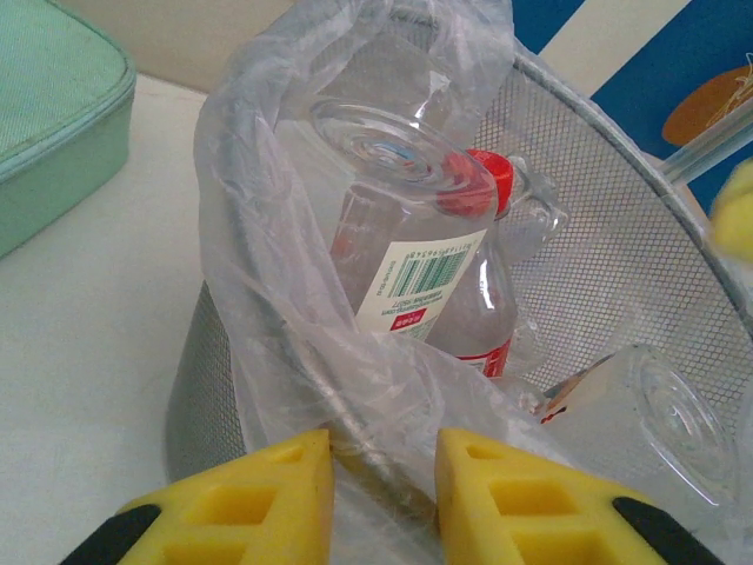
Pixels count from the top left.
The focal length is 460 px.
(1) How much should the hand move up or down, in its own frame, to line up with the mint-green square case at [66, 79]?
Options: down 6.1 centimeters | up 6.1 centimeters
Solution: up 6.1 centimeters
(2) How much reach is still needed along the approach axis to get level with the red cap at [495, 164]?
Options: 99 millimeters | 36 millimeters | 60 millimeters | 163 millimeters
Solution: 99 millimeters
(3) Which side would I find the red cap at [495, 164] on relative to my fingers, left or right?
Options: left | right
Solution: right
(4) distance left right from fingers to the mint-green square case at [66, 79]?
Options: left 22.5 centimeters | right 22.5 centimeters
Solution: left 22.5 centimeters
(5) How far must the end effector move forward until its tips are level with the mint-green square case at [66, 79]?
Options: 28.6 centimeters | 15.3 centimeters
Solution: 28.6 centimeters
